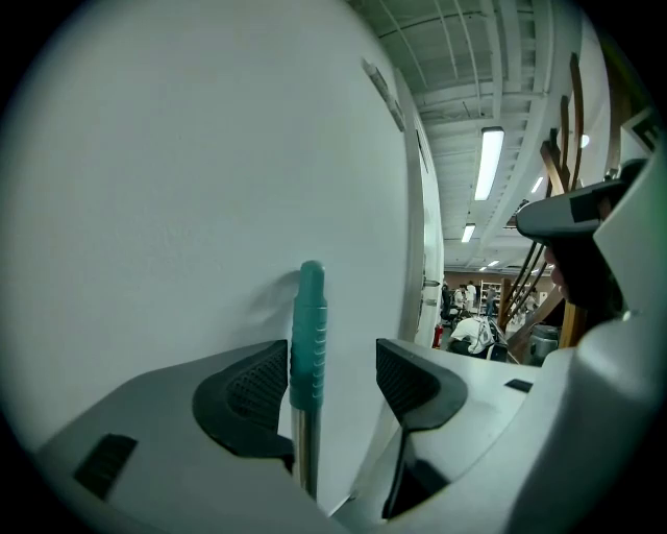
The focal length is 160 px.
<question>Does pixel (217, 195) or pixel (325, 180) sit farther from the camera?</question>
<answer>pixel (325, 180)</answer>
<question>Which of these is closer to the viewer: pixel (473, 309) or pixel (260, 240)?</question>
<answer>pixel (260, 240)</answer>
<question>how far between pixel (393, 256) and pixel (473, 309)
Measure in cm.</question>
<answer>around 506.1 cm</answer>
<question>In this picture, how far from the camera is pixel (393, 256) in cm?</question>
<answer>around 28.3 cm</answer>
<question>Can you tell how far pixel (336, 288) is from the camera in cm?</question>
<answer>around 14.9 cm</answer>
